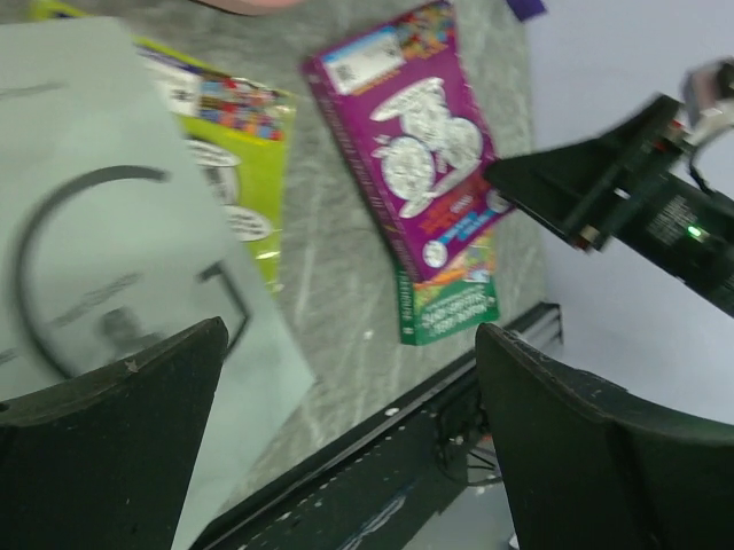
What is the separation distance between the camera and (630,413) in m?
0.08

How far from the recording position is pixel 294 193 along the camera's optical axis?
32.8 centimetres

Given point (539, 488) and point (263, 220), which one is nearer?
point (539, 488)

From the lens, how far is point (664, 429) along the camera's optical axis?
64mm

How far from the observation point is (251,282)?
245 mm

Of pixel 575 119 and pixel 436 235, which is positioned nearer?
pixel 436 235

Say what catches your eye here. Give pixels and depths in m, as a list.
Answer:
- grey book (103,262): 0.181 m

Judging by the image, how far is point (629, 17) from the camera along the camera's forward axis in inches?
23.79

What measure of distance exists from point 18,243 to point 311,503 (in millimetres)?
276

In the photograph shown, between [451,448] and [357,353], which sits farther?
[451,448]

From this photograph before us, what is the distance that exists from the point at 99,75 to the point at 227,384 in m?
0.15

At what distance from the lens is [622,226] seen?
0.31 meters

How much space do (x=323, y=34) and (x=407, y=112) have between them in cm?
8.8

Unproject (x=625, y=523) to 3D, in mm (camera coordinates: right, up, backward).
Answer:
(39, -36, -66)

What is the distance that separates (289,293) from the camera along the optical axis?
32.7 centimetres

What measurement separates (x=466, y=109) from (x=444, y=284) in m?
0.16

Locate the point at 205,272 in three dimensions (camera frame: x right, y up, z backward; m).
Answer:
(-0.079, 0.003, -0.221)

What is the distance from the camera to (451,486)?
1.615 feet
